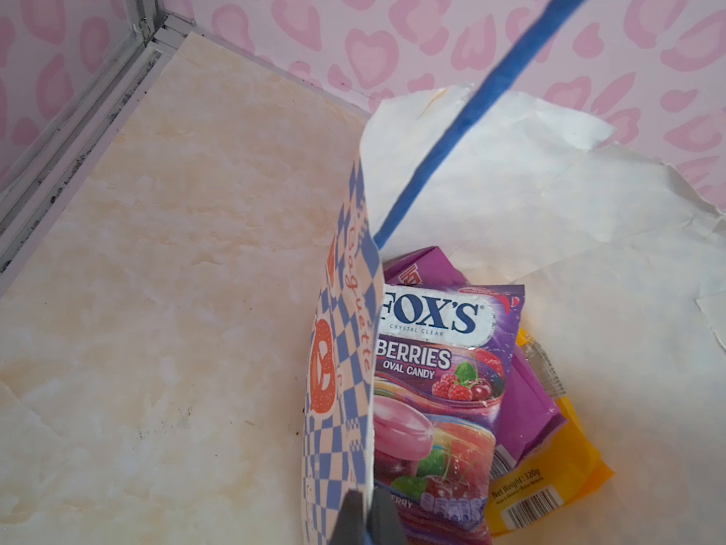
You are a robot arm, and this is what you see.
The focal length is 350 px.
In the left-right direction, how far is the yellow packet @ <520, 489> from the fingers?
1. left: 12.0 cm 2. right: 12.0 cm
2
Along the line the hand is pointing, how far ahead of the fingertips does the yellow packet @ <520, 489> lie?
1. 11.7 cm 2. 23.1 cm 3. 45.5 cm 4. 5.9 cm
1
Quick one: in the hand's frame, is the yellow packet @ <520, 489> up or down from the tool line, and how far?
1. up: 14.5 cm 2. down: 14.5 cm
2
